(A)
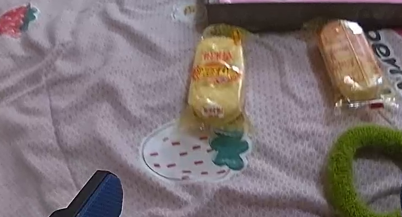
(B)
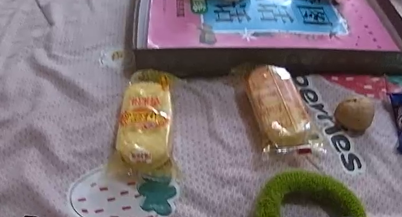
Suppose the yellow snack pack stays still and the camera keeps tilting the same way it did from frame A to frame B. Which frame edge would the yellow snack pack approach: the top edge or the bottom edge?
The bottom edge.
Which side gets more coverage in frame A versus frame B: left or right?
Left.
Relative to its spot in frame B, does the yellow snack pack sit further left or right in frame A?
Right.
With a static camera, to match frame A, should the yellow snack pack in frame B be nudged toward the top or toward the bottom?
Toward the top.
